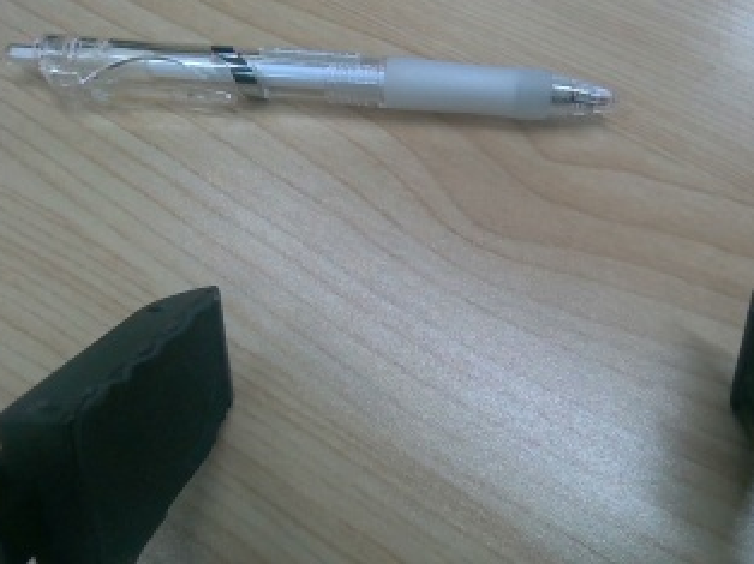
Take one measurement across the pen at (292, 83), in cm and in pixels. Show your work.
Physical size: about 14.5 cm
Opposite edges: (26, 67), (613, 103)
Size in the image = sqrt((613 - 26)^2 + (103 - 67)^2) = 588 px
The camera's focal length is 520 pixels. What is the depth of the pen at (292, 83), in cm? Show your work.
Depth = focal length * physical size / size in the image = 520 * 14.5 / 588 = 12.8 cm
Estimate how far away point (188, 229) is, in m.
0.114
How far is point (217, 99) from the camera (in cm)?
13.1
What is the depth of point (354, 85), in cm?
12.3
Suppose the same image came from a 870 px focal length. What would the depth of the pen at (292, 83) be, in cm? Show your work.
Depth = focal length * physical size / size in the image = 870 * 14.5 / 588 = 21.5 cm
